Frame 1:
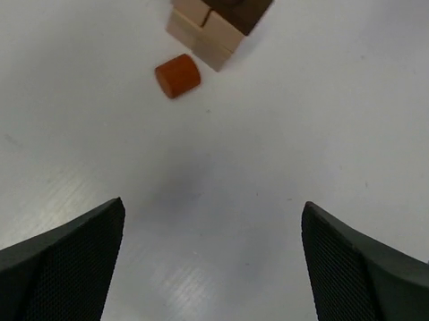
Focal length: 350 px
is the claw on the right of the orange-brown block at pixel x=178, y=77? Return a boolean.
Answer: True
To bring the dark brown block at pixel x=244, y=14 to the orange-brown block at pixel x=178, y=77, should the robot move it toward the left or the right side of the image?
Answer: left
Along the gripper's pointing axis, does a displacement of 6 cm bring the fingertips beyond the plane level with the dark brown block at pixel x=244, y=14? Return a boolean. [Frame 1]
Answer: False
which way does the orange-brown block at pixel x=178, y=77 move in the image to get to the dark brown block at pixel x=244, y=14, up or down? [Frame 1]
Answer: up
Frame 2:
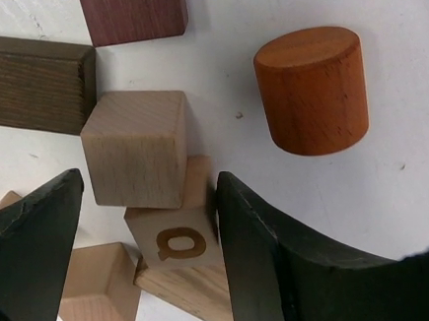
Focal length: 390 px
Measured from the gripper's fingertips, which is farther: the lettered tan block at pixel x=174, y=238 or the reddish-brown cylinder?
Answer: reddish-brown cylinder
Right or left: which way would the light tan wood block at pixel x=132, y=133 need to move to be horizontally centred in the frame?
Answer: right
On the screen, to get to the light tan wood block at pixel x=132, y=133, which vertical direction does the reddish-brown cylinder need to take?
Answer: down
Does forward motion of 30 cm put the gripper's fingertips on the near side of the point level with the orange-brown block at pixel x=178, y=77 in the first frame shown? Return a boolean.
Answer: False
